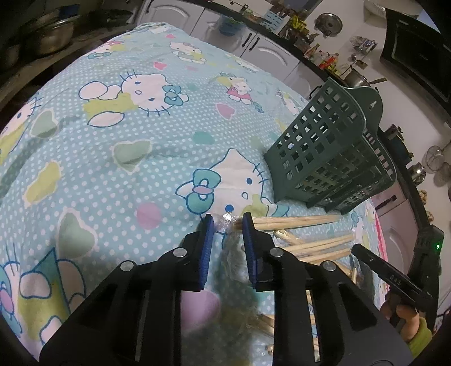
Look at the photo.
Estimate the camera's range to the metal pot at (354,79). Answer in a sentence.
From the viewpoint of this photo, the metal pot at (354,79) is 79.7 cm away.
